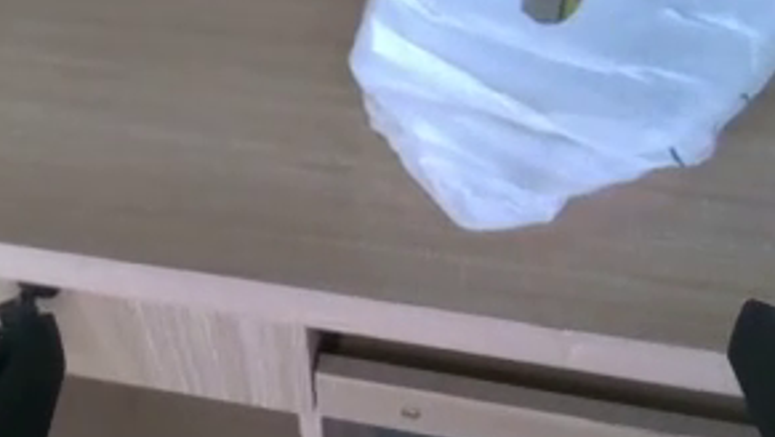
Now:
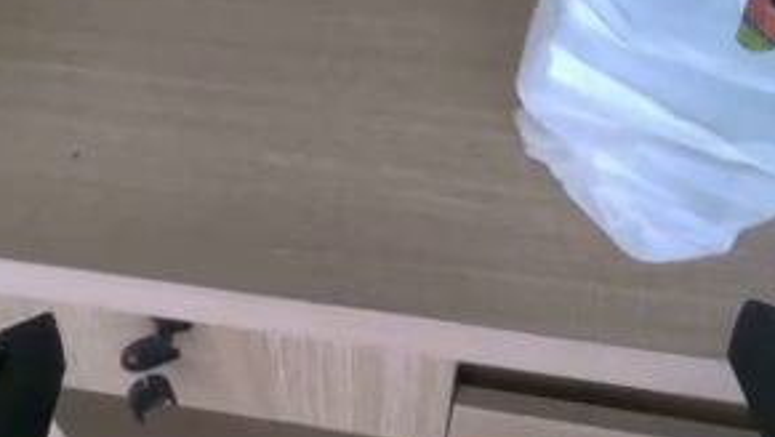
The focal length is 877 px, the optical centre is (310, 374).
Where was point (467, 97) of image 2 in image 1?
[328, 75]
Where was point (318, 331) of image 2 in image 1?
[164, 295]
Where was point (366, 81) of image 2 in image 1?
[232, 59]
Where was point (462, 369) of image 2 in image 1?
[316, 336]
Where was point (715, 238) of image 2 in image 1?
[535, 207]
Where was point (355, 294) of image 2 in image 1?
[194, 258]
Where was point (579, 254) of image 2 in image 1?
[413, 223]
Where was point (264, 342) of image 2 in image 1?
[129, 308]
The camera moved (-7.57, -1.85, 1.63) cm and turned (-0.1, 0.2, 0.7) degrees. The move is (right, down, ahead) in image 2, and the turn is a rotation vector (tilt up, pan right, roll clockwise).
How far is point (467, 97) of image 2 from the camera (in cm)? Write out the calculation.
Match in image 1: (328, 75)
Lens distortion: small
With the camera's turn undone = (328, 75) rotated by (0.1, -0.2, -0.7) degrees = (321, 73)
Shift in x = 321 - 467 = -146 px
Pixels from centre = 321 - 310 = 11 px
Depth = (focal length * move right - pixels from centre * move ahead) / shift = (877 * (-7.57) - 11 * 1.63) / (-146) = (-6638.89 - 17.93) / (-146) = -6656.82 / (-146) = 45.6 cm
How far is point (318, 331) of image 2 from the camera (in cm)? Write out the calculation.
Match in image 1: (164, 295)
Lens distortion: small
With the camera's turn undone = (164, 295) rotated by (0.1, -0.2, -0.7) degrees = (160, 295)
Shift in x = 160 - 318 = -158 px
Pixels from centre = 160 - 310 = -150 px
Depth = (focal length * move right - pixels from centre * move ahead) / shift = (877 * (-7.57) - (-150) * 1.63) / (-158) = (-6638.89 - (-244.5)) / (-158) = -6394.39 / (-158) = 40.5 cm
